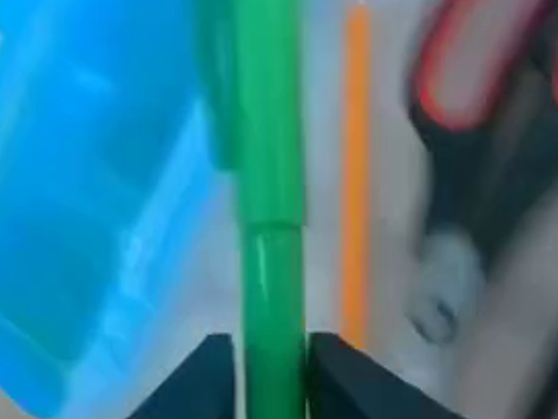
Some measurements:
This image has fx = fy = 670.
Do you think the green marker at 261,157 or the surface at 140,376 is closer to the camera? green marker at 261,157
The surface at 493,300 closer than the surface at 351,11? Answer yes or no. yes
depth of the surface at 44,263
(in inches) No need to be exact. 10
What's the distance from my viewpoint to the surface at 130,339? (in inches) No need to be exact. 9
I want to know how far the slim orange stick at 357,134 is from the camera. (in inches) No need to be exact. 8
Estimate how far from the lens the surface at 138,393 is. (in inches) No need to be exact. 9
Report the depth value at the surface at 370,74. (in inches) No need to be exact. 9
